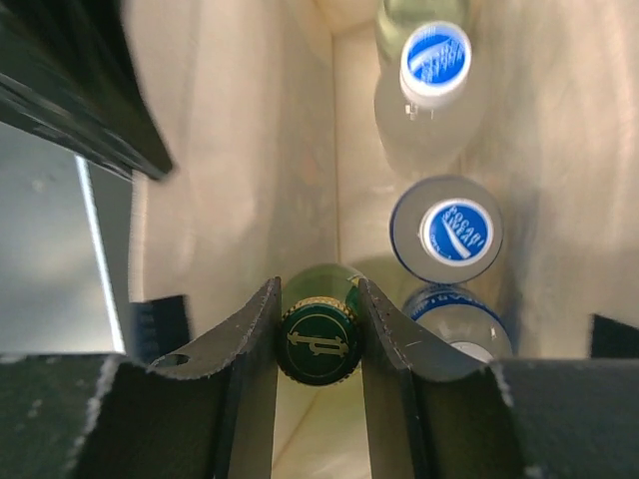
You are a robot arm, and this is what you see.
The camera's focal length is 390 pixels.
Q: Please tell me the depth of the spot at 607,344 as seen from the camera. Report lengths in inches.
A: about 5.1 inches
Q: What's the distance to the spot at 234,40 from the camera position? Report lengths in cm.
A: about 19.1 centimetres
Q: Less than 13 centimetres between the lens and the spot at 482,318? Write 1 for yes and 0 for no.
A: 0
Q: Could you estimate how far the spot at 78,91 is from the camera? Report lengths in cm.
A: about 11.6 centimetres
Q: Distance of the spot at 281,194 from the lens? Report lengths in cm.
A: about 25.3 centimetres
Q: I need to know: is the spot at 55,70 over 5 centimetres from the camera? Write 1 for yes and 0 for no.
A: 1
